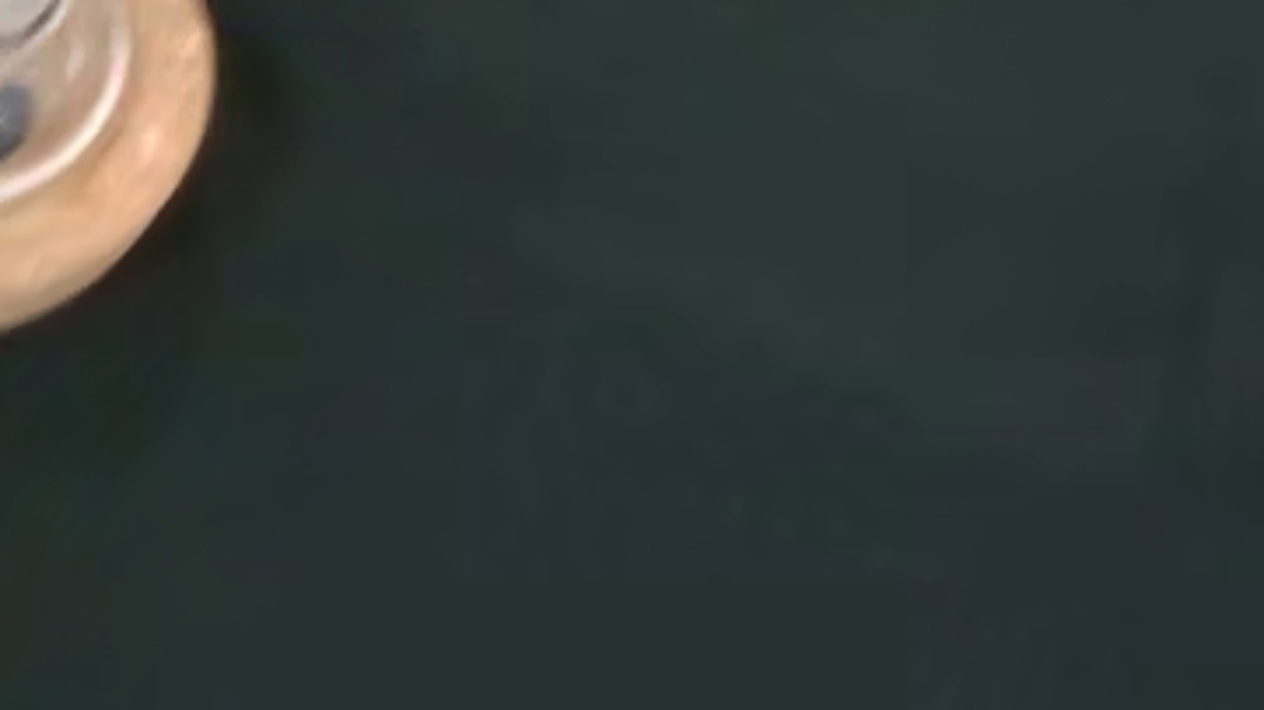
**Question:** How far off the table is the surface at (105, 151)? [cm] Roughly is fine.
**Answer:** 3cm

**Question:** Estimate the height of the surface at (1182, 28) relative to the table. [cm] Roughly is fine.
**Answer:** 0cm

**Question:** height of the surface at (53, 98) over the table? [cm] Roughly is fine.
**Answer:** 4cm

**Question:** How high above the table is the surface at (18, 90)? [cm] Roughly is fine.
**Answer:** 4cm

